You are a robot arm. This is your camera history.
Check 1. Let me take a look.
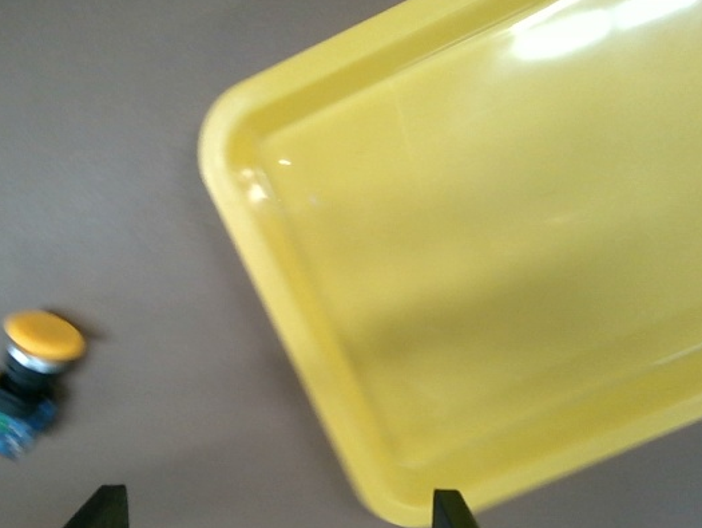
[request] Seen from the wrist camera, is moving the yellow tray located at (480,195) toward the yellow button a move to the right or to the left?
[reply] left
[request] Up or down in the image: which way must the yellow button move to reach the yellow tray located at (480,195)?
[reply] up
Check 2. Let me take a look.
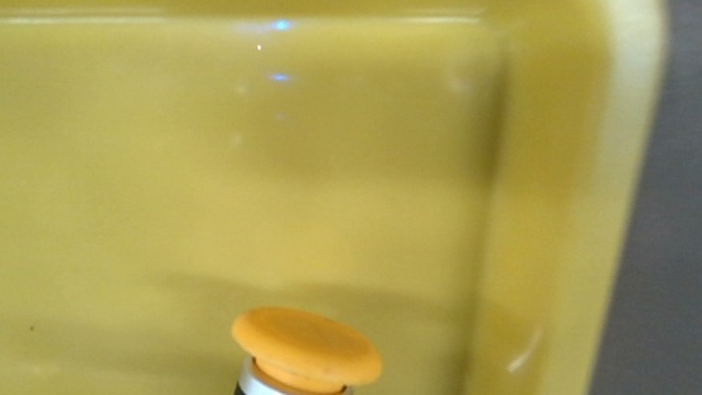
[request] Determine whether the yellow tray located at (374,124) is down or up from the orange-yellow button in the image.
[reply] up
